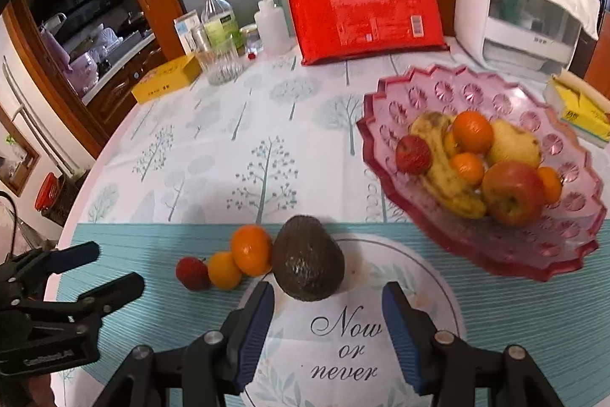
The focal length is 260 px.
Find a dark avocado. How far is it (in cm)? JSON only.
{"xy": [307, 264], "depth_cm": 18.0}
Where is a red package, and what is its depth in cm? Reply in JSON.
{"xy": [367, 25], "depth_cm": 34.8}
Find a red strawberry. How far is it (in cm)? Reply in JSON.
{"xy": [192, 273], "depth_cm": 21.0}
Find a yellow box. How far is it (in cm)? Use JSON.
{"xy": [166, 79], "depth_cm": 44.0}
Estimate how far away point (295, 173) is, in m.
0.29
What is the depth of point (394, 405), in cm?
16.2
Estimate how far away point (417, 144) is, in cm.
20.0
